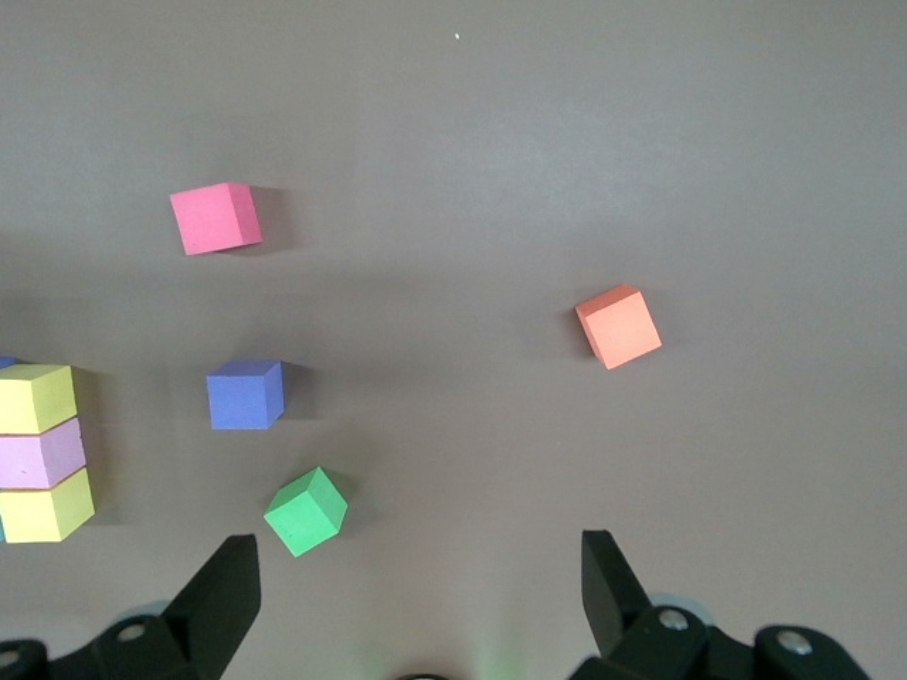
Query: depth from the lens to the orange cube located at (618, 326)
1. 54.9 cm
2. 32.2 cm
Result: 1
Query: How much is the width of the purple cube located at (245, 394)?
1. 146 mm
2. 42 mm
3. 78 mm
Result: 3
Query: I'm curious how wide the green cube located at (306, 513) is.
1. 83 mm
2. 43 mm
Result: 1
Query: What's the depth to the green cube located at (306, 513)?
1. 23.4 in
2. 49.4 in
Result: 1
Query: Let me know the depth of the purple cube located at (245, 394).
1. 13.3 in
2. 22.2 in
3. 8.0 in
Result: 2
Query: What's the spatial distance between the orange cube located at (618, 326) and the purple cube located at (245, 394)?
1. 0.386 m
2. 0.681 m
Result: 1
